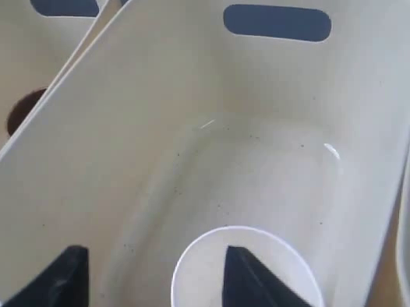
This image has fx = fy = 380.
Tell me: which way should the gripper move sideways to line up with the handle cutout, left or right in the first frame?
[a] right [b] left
[a] right
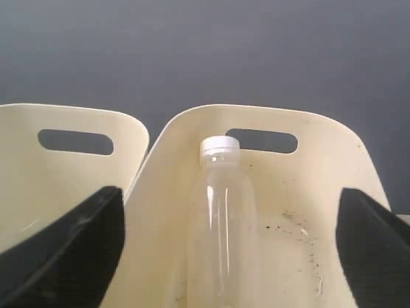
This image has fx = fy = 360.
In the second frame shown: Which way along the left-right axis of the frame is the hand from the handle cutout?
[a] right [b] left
[a] right
